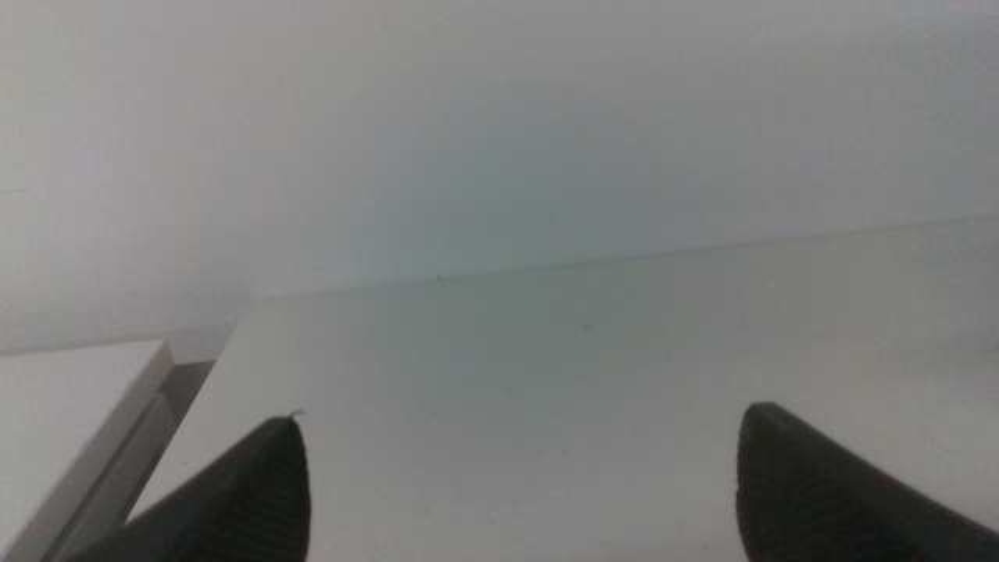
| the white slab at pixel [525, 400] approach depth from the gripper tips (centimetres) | 29.6 |
